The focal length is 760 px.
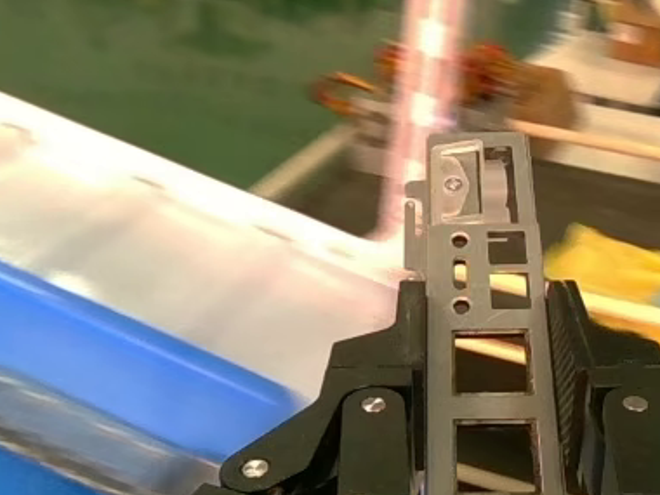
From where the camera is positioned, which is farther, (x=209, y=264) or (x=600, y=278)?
(x=600, y=278)

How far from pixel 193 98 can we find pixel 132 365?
4.094m

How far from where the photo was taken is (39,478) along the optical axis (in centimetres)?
37.7

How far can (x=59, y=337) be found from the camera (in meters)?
0.390

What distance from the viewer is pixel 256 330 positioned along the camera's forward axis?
506mm

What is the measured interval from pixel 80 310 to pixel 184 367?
5.8 centimetres

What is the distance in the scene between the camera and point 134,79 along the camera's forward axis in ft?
14.553

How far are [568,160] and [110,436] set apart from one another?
1.376 meters

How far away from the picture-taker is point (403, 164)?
0.547m

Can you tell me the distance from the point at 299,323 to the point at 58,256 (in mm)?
165

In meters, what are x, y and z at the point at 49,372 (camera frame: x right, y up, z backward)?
(-0.141, -0.065, -0.406)

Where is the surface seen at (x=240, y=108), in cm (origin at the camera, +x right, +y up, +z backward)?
(-46.8, 75.2, -431.6)

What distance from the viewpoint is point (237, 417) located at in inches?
14.27

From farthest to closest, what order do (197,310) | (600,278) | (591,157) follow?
(591,157), (600,278), (197,310)

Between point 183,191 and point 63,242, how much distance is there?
11.2 centimetres

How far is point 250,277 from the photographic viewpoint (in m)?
0.554

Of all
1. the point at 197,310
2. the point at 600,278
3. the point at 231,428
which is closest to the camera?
the point at 231,428

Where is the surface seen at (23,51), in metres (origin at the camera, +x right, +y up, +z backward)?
(-1.665, 1.074, -4.555)

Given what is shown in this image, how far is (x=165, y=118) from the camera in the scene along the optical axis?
160.53 inches

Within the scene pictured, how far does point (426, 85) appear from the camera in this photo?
1.653 feet

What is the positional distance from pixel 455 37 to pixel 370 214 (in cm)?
83.5

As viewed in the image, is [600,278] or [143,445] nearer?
[143,445]
